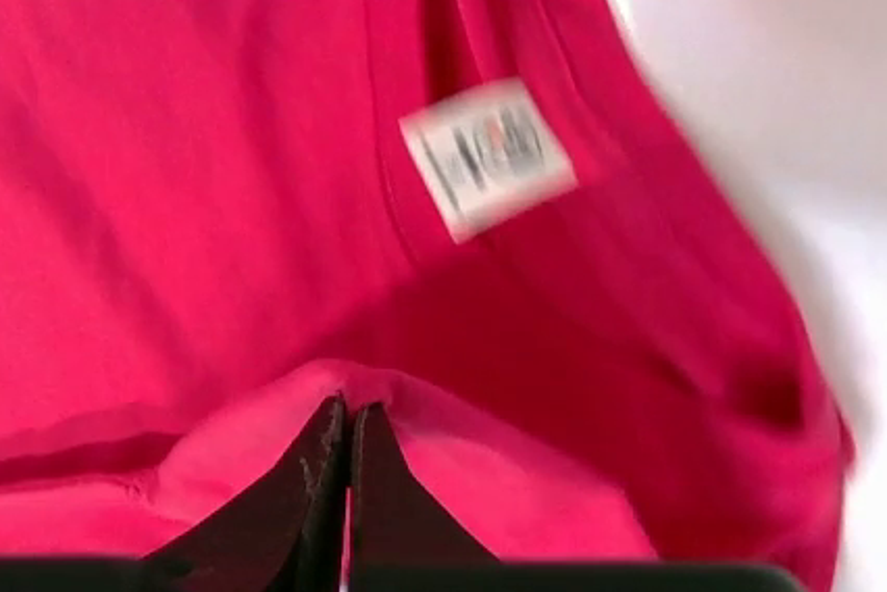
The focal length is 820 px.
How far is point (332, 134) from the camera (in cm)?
23.6
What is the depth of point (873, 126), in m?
0.179
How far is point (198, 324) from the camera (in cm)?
29.0
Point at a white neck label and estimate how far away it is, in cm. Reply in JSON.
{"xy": [486, 157], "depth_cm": 21.2}
